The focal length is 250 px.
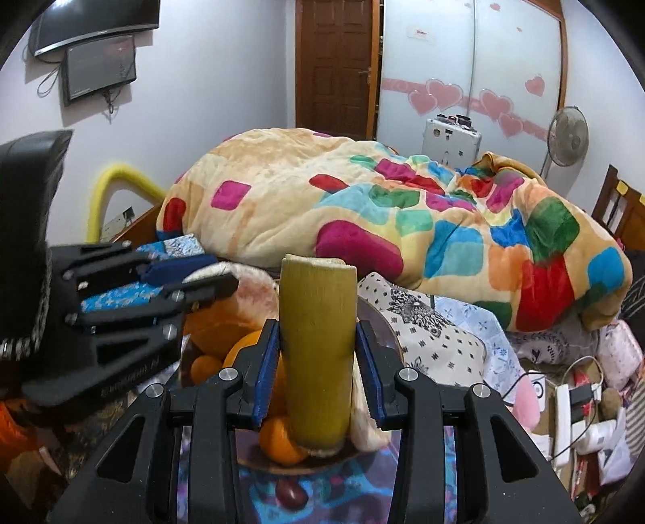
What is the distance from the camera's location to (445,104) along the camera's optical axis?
1.341 metres

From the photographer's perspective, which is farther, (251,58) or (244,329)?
(251,58)

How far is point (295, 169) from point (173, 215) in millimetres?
368

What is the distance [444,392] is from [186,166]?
174.0 centimetres

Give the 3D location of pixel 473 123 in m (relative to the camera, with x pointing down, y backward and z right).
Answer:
(-1.049, -1.326, 1.155)

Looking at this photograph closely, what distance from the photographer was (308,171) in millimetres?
609

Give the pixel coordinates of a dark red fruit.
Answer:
(291, 494)

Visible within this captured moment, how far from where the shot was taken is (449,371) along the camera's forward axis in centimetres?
19.7

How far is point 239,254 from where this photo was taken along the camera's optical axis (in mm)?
477

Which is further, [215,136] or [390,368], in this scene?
[215,136]

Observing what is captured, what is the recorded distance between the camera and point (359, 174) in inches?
26.31

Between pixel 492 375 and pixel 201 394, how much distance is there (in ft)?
1.400

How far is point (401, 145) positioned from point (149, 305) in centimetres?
199.6

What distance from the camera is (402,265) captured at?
397 mm

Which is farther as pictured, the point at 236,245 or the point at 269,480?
the point at 236,245

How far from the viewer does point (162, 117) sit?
105.1 cm

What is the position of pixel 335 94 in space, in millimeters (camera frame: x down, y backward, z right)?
(-1748, -2079, 204)

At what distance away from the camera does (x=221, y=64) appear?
1.269 metres
